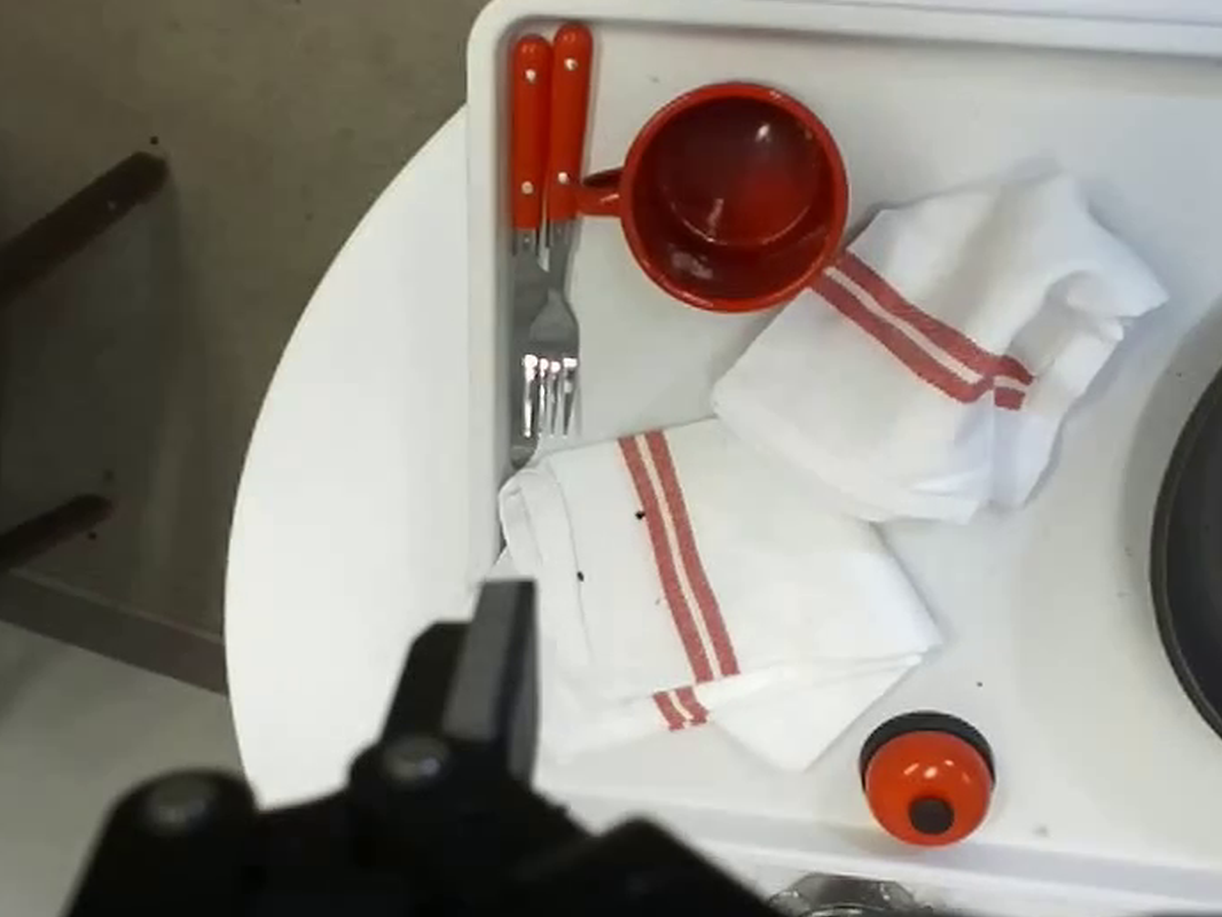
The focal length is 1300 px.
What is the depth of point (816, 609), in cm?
66.1
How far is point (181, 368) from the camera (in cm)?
158.2
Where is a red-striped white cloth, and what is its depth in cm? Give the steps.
Location: (905, 387)
Edge pixels: (824, 484), (1092, 216)
Apparent span = √((1092 − 824)² + (484 − 216)²) = 379 px
Real span ≈ 15.6 cm
Distance = focal length × real span ÷ apparent span = 1300 × 15.6 ÷ 379 = 53.5 cm
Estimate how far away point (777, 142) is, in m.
0.565
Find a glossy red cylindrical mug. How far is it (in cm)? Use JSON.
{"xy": [724, 195], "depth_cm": 58.1}
